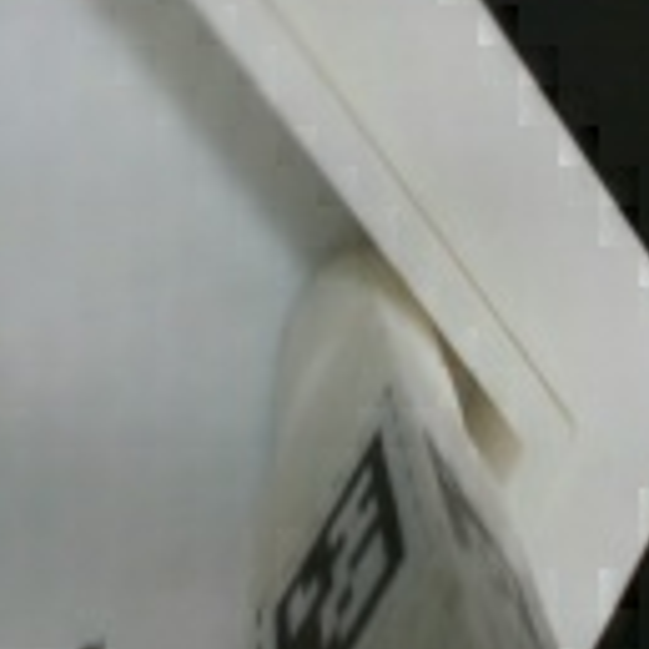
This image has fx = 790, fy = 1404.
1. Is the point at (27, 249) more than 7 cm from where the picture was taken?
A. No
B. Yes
B. Yes
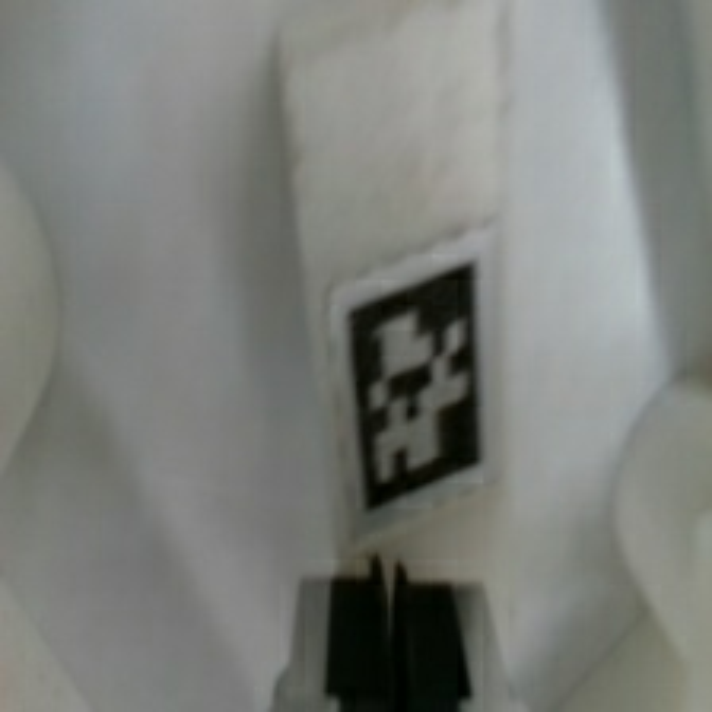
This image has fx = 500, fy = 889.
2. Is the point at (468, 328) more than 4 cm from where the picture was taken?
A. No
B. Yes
B. Yes
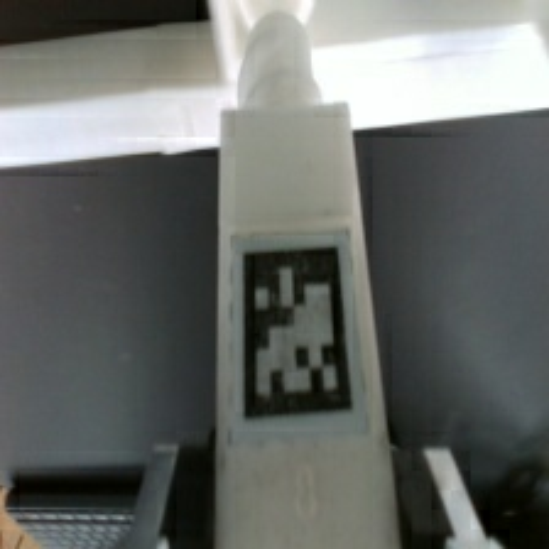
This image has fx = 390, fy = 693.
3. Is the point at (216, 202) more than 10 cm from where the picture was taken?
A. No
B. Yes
B. Yes
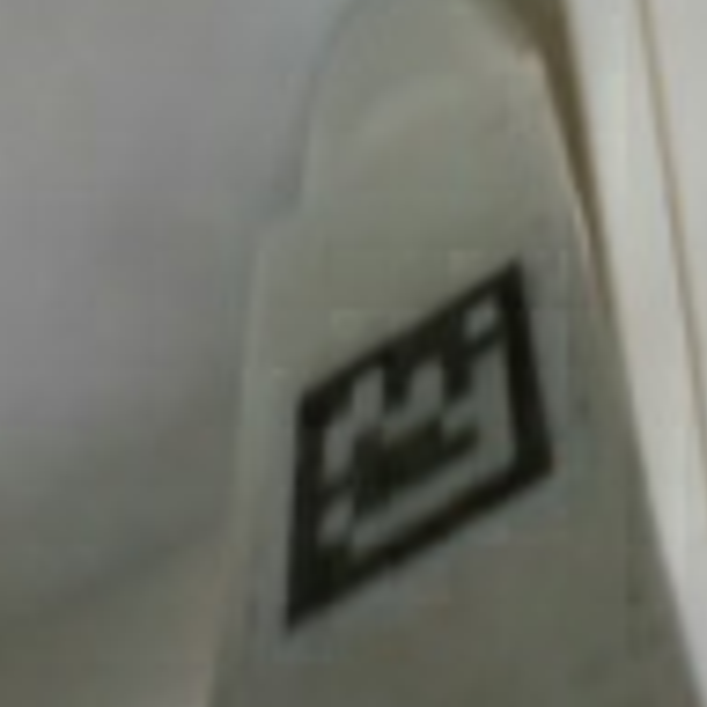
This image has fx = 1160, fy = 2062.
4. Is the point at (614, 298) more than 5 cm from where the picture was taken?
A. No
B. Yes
B. Yes
